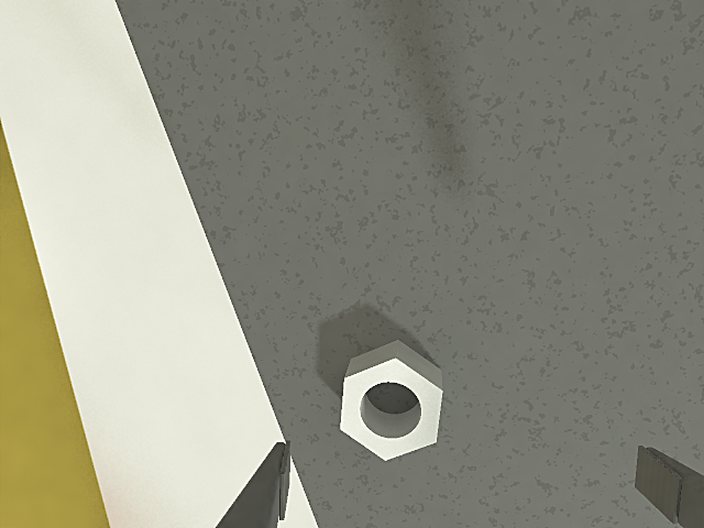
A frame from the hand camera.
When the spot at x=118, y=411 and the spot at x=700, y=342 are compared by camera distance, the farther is the spot at x=118, y=411.
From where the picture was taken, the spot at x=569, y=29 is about 209 millimetres away.
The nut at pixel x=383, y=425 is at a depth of 241 millimetres.
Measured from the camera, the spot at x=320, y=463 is 261 millimetres away.
